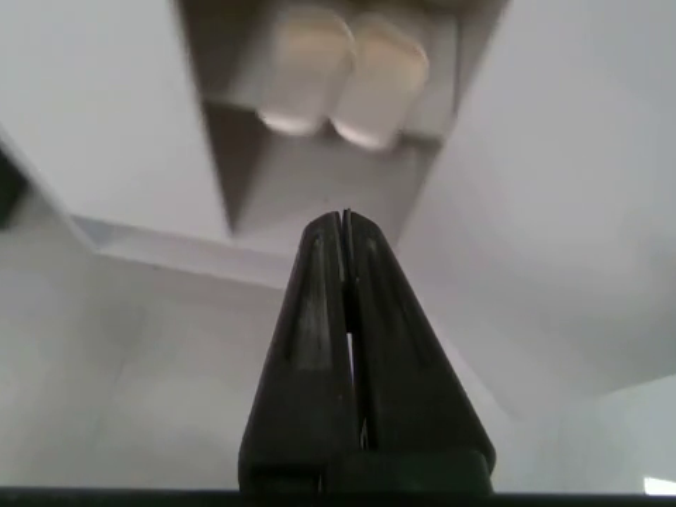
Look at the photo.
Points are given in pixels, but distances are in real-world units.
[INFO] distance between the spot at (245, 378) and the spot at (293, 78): 556 mm
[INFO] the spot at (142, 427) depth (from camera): 814 mm
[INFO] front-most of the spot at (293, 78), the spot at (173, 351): the spot at (293, 78)
